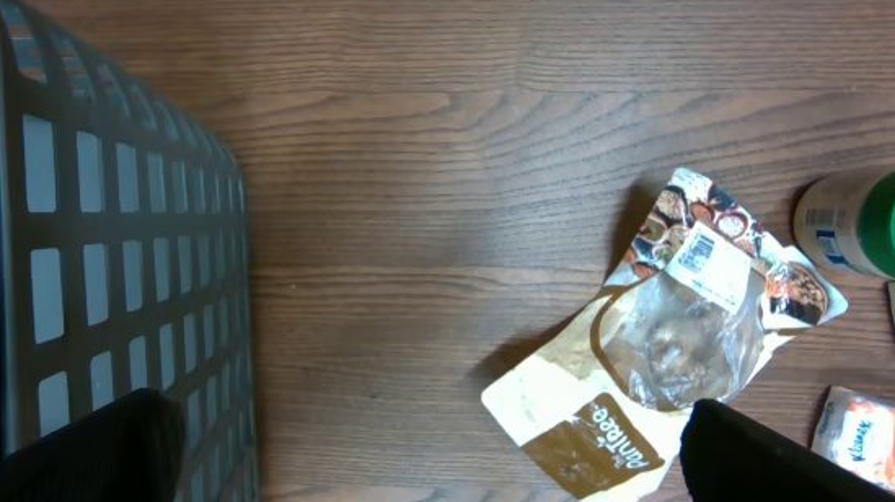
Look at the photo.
The gripper, to aim squarely at the orange packet seen at (882, 435), must move in the image down.
In the left-right direction, the orange packet seen at (882, 435) is displaced from the claw by 296 mm to the right.
Aligning the TCP with the crumpled brown snack bag seen at (670, 331) requires a shift to the right.
The scene depth at the orange packet seen at (882, 435) is 341 mm.
